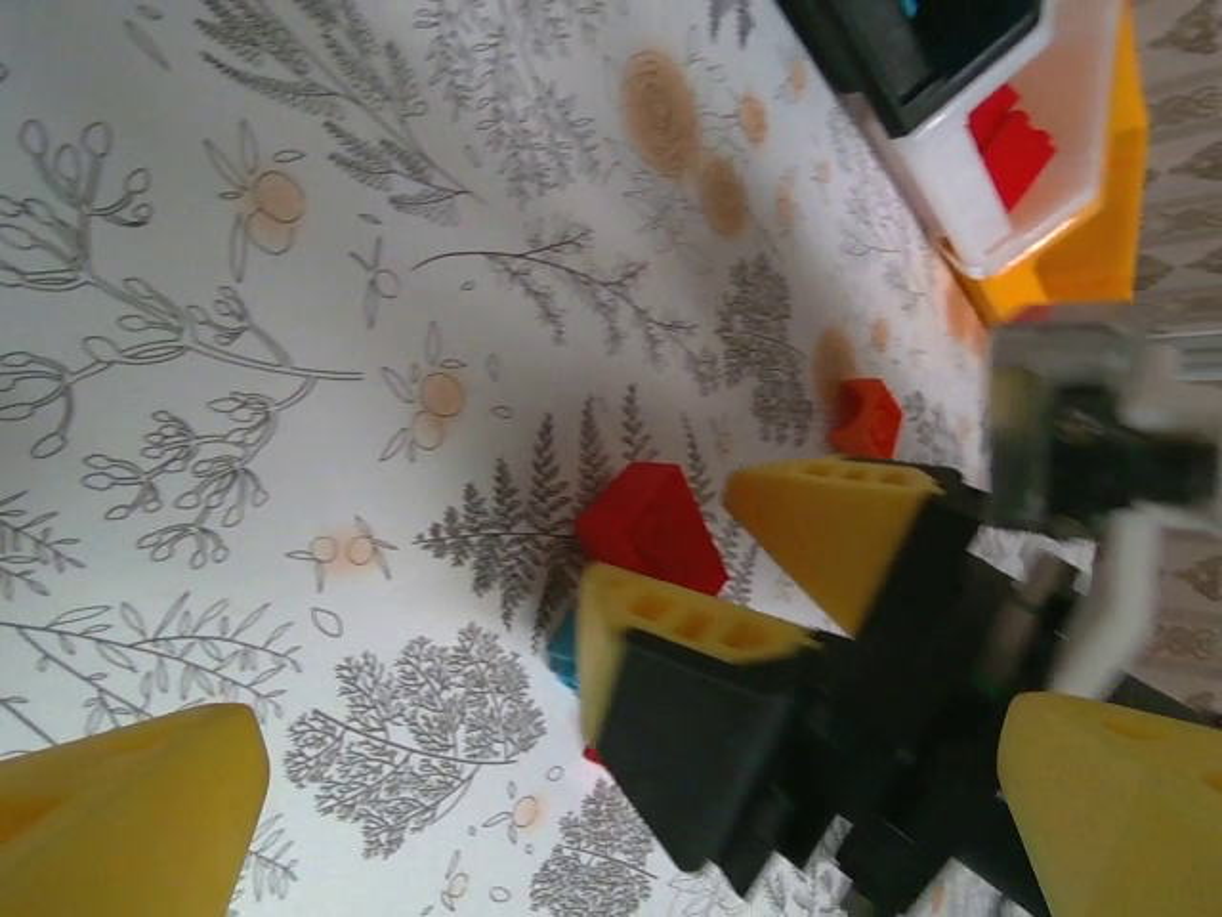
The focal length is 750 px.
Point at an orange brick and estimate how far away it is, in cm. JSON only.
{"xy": [865, 417], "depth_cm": 33.2}
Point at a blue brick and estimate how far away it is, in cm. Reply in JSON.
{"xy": [562, 656], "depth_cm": 21.4}
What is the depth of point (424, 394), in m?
0.185
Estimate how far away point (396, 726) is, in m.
0.183
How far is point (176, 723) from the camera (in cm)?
8.3
